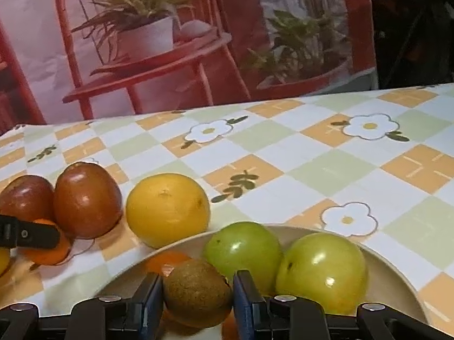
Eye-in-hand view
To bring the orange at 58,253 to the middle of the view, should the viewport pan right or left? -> Left.
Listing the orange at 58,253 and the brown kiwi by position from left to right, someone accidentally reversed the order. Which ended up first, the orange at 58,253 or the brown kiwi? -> The brown kiwi.
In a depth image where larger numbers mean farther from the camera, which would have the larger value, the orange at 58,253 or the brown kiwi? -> The orange.
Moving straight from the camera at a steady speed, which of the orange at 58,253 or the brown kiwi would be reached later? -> The orange.
